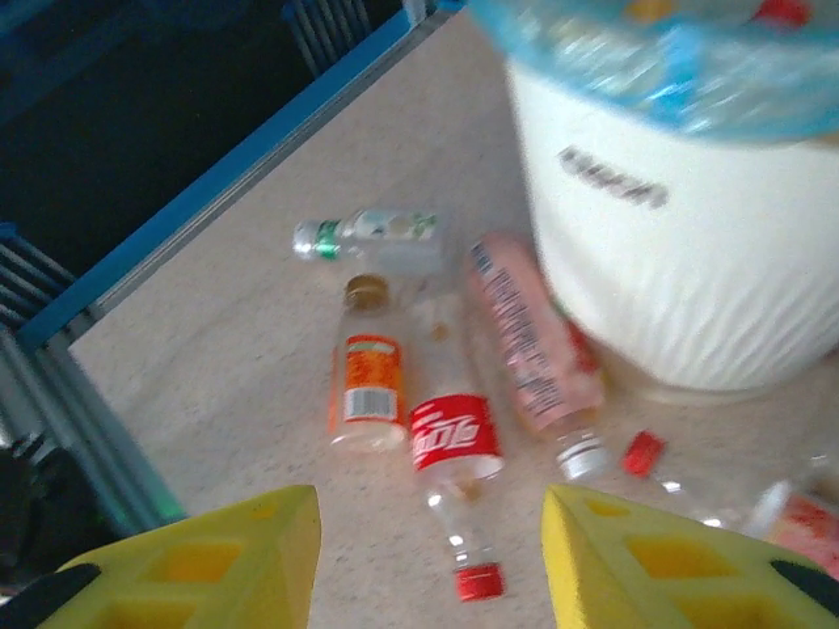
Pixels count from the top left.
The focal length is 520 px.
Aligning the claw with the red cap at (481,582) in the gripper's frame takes 3.5cm right and 21.4cm down.
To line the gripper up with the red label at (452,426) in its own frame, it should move 1.9cm right and 14.9cm down.
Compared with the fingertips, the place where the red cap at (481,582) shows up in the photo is lower.
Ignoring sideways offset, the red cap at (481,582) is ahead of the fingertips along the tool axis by 14.4cm.
